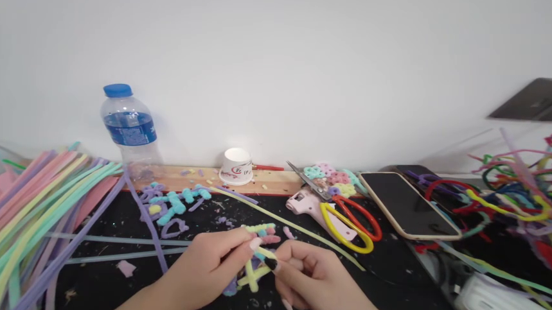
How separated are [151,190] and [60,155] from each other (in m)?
0.18

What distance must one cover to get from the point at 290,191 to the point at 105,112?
35.3 cm

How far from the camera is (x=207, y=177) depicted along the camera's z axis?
1.302ft

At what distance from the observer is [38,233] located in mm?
216

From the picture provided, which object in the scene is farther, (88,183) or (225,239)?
(88,183)

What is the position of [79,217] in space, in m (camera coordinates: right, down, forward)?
(-0.295, 0.127, 0.271)

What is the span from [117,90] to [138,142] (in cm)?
10.0

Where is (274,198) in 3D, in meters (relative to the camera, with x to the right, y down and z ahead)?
(-0.006, 0.105, 0.386)

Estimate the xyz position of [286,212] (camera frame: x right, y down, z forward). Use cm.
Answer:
(1.4, 12.9, 36.3)

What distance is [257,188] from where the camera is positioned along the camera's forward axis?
0.40 metres

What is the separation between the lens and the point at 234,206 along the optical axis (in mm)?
350

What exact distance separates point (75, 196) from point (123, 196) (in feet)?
0.21

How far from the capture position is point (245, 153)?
1.241 feet

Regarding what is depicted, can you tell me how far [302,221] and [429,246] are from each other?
181 mm

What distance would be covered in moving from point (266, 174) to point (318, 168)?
4.39 inches

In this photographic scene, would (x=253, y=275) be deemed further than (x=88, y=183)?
No

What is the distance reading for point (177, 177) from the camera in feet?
1.26

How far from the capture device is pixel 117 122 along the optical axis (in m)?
0.28

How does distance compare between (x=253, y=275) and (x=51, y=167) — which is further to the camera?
(x=51, y=167)

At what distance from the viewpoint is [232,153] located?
362 millimetres

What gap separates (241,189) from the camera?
0.39m
